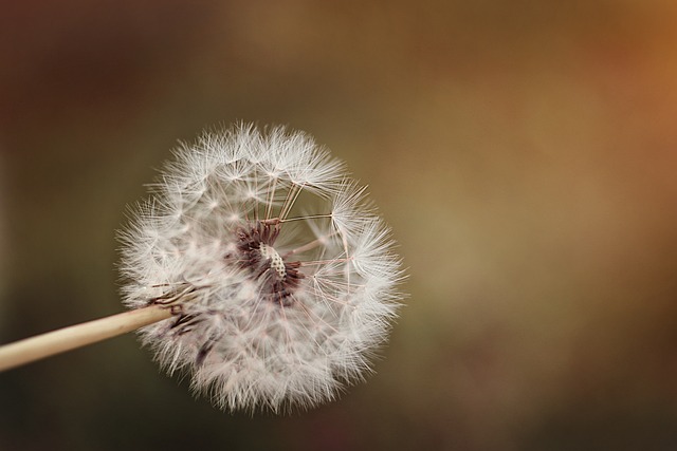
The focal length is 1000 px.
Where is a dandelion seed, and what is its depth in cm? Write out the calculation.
Location: (262, 270)
Opposite edges: (195, 144), (332, 397)
Apparent span = √((332 − 195)² + (397 − 144)²) = 288 px
True span ≈ 4.2 cm
Depth = focal length × true span / apparent span = 1000 × 4.2 / 288 = 14.6 cm
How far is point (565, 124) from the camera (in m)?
0.176
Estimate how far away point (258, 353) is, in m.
0.140
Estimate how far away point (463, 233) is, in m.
0.177
